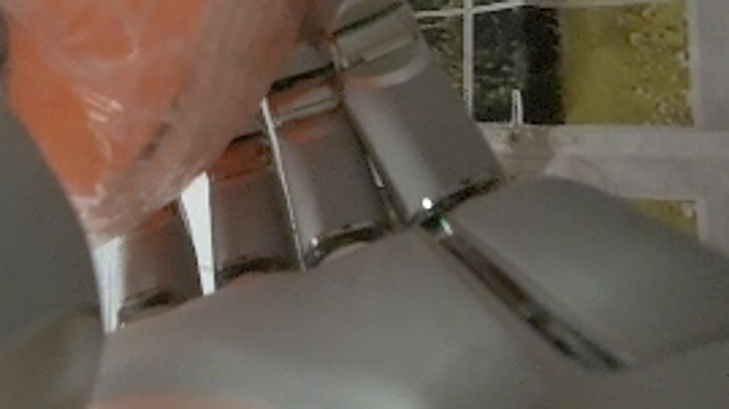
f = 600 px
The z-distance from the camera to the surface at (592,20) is 45.6 cm.
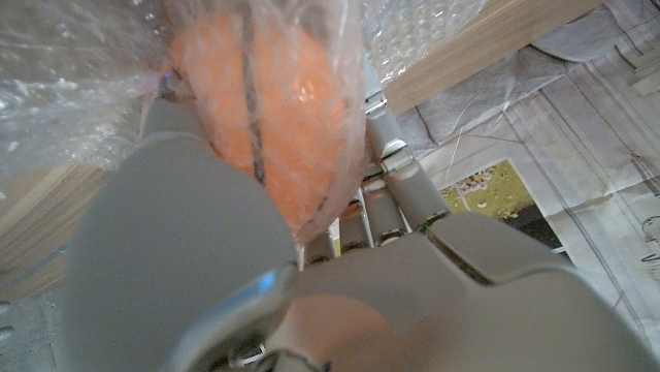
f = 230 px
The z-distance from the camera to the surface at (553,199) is 32.7 cm.
